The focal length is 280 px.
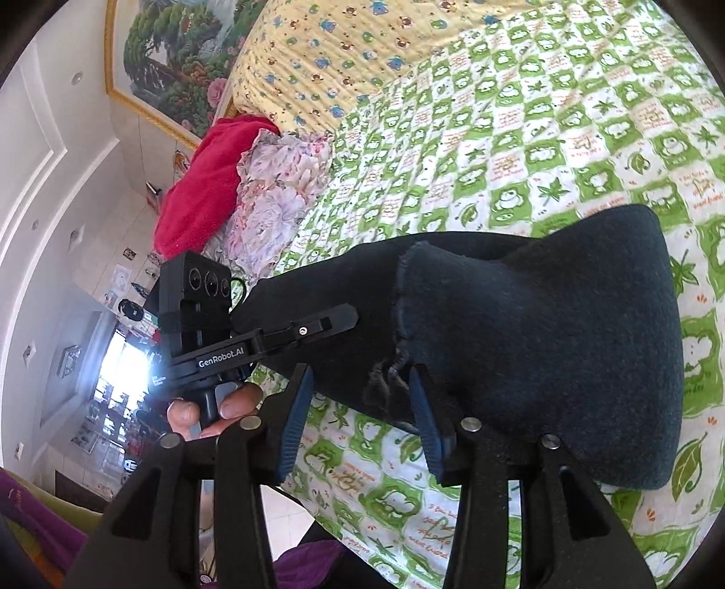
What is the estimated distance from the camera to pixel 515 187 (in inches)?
7.77

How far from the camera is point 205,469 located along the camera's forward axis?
61mm

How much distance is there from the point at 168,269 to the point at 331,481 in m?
0.212

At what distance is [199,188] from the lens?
2.015 feet

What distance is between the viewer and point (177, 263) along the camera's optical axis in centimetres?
18.3

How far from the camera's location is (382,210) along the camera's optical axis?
353 mm

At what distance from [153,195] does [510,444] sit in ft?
10.137

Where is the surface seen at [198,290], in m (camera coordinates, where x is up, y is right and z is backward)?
(0.007, -0.132, -0.200)

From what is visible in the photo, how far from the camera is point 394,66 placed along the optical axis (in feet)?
1.433

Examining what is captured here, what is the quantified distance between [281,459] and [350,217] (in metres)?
0.388

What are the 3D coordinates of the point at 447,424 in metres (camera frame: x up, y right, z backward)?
(-0.039, 0.027, -0.077)

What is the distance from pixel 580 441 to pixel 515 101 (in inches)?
13.89

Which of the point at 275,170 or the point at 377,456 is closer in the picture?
the point at 377,456

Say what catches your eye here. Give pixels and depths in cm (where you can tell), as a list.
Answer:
- red cloth (204, 190): 61.4 cm
- floral pillow (277, 195): 61.9 cm
- framed painting (172, 59)
- pants (544, 345)

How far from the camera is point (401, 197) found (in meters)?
0.331

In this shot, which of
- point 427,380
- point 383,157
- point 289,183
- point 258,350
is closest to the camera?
point 427,380

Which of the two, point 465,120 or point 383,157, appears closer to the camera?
point 465,120

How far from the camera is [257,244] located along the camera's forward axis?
1.969 ft
